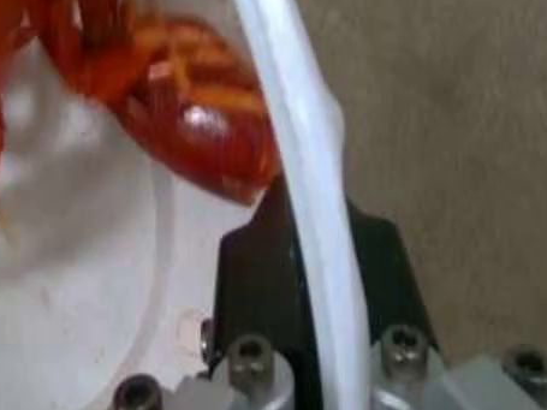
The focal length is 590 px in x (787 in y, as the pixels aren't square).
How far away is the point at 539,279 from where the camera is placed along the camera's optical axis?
28.53 inches

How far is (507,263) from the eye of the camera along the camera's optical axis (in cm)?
72.8

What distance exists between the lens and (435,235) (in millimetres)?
742

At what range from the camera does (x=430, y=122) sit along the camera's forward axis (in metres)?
0.706

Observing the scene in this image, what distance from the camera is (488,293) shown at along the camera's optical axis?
74.2cm

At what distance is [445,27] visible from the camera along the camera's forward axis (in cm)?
67.4

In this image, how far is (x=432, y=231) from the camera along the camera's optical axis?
0.742 m

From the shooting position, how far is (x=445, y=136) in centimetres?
70.7

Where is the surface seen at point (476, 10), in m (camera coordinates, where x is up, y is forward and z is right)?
(0.165, 0.662, 0.228)

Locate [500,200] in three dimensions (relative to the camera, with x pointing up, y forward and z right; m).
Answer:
(0.005, 0.712, 0.269)

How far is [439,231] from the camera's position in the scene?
2.426ft
